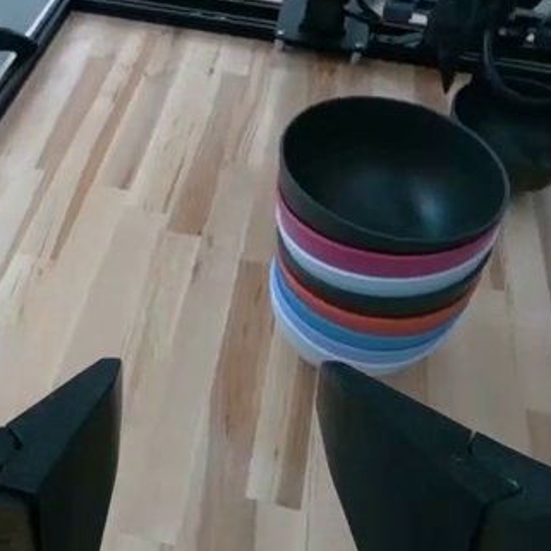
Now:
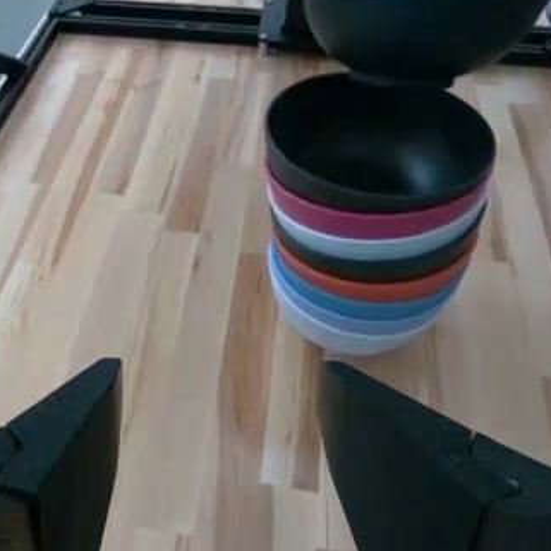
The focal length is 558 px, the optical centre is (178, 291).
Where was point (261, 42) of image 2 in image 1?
[278, 38]
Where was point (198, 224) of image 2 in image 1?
[201, 226]
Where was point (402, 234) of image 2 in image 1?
[408, 274]
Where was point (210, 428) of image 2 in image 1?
[199, 438]
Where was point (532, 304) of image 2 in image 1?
[525, 335]
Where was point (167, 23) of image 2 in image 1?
[183, 10]
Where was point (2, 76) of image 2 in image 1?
[11, 53]
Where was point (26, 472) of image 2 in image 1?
on the gripper
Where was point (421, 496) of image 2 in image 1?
on the gripper
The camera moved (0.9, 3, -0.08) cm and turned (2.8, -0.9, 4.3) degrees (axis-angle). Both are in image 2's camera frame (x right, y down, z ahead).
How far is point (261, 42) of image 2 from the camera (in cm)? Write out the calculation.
In image 1: (278, 38)
Lens distortion: small
With the camera's turn undone = (278, 38) rotated by (-2.8, 0.9, -4.3) degrees = (267, 63)
Shift in y = 63 - 42 = 21 px
Pixels from centre = 63 - 291 = -228 px
Depth = (focal length * move down - pixels from centre * move ahead) / shift = (558 * 3 - (-228) * (-0.08)) / 21 = (1674 - 18.24) / 21 = 1655.76 / 21 = 78.8 cm
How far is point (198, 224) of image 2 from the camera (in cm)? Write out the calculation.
In image 1: (201, 226)
Lens distortion: small
With the camera's turn undone = (201, 226) rotated by (-2.8, 0.9, -4.3) degrees = (206, 252)
Shift in y = 252 - 224 = 28 px
Pixels from centre = 252 - 291 = -39 px
Depth = (focal length * move down - pixels from centre * move ahead) / shift = (558 * 3 - (-39) * (-0.08)) / 28 = (1674 - 3.12) / 28 = 1670.88 / 28 = 59.7 cm
